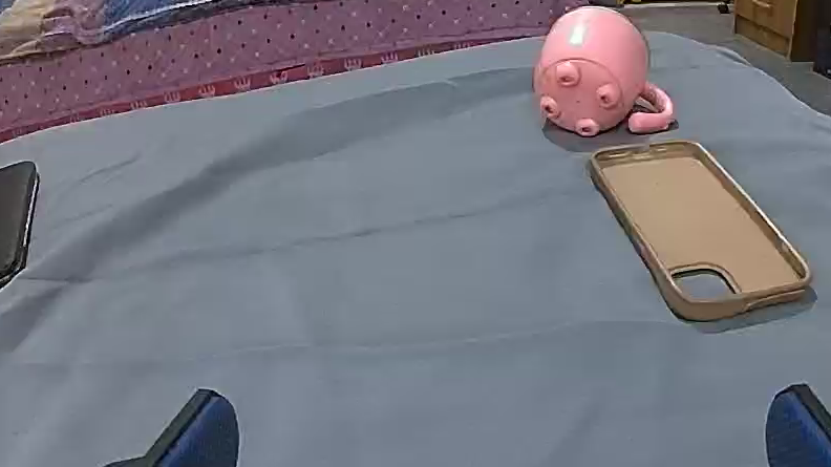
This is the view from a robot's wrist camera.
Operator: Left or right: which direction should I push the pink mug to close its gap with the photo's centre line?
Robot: left
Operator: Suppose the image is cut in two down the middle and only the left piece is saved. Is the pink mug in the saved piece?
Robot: no
